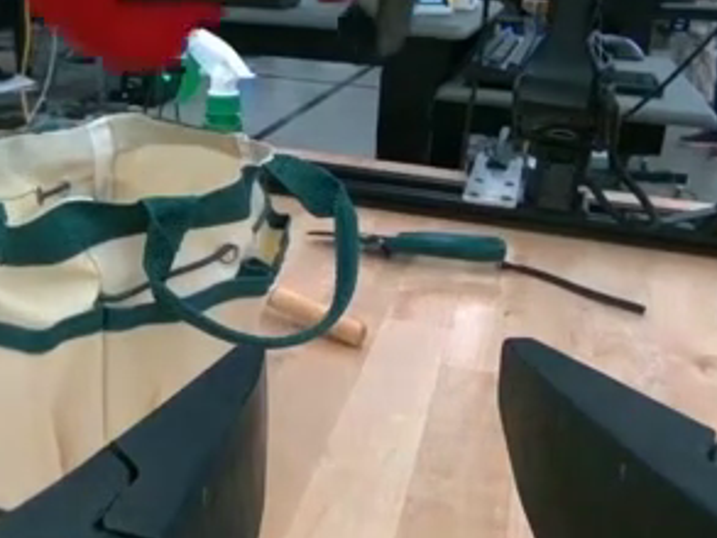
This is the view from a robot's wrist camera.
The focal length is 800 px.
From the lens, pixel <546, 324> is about 560 millimeters away.
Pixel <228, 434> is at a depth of 78 millimeters.
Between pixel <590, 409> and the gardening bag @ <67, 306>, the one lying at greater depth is the gardening bag @ <67, 306>.
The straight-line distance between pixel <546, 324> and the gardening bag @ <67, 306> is 351 millimeters.
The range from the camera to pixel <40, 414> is 321 millimeters.
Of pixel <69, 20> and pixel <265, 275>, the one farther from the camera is pixel <265, 275>.
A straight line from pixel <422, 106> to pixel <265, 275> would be 737 millimeters long.
